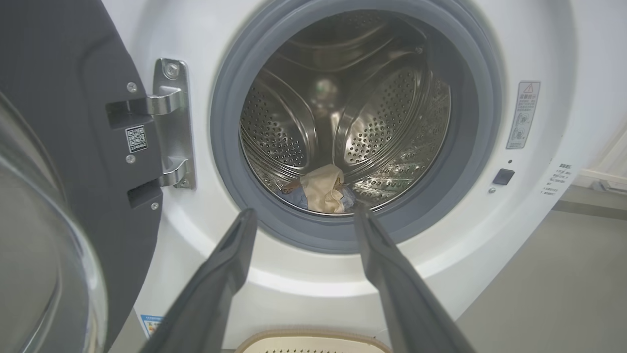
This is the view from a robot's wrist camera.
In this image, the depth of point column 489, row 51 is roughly 24 cm.
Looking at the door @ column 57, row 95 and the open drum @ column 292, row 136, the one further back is the open drum.
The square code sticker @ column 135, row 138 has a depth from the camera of 19 cm.
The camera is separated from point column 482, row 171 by 32 cm.
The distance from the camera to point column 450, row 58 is 26 cm.
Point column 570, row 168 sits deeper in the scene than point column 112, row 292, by 9 cm.
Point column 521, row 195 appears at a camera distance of 32 cm.
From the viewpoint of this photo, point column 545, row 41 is 23 cm away.
